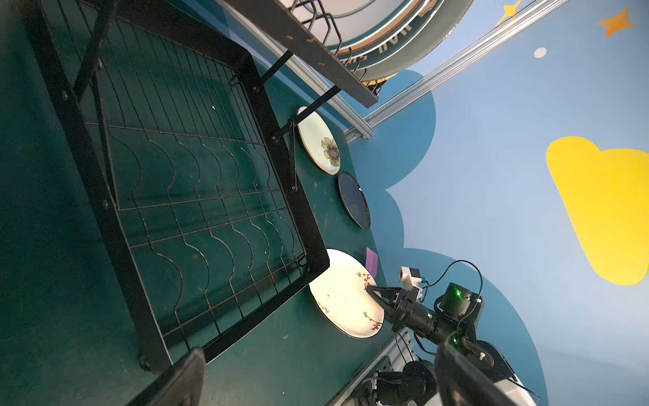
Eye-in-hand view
Operator: Estimate the camera's range to the surface at column 412, row 379. In centimeters, please. Roughly is fine. Use a full sentence.
Robot: The depth of the surface at column 412, row 379 is 45cm.
Operator: Estimate the camera's range to the surface at column 501, row 136. In centimeters, please. Roughly is fine. Use a full sentence.
Robot: The depth of the surface at column 501, row 136 is 69cm.
Operator: Estimate the camera's range to the surface at column 426, row 365. In centimeters, please. Roughly is fine. Use a full sentence.
Robot: The depth of the surface at column 426, row 365 is 47cm.
Operator: Estimate the camera's range to the surface at column 586, row 21. In centimeters, please. Roughly is fine. Use a full sentence.
Robot: The depth of the surface at column 586, row 21 is 60cm.
